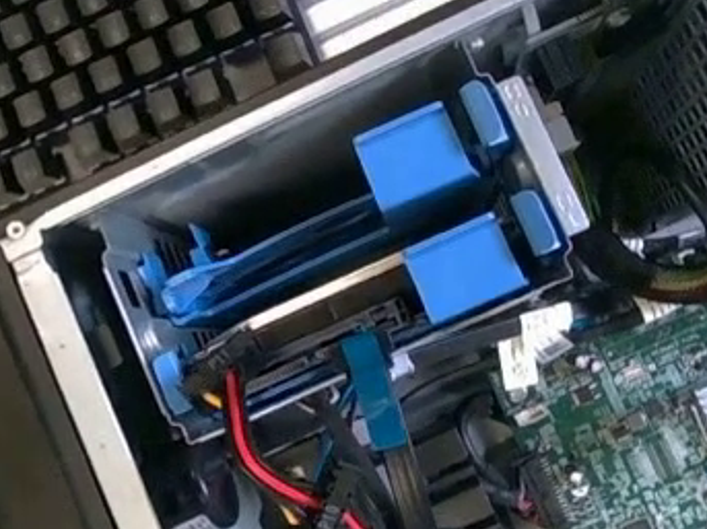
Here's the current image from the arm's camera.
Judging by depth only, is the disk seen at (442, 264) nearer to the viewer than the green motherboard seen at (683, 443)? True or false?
true
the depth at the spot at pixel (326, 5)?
Close to 382mm.
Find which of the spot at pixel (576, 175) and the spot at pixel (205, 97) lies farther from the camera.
The spot at pixel (205, 97) is more distant.
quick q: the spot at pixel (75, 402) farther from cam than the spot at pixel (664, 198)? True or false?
false
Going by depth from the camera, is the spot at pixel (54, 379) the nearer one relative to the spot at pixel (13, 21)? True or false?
true
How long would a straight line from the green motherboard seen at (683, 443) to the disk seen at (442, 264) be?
About 177mm.
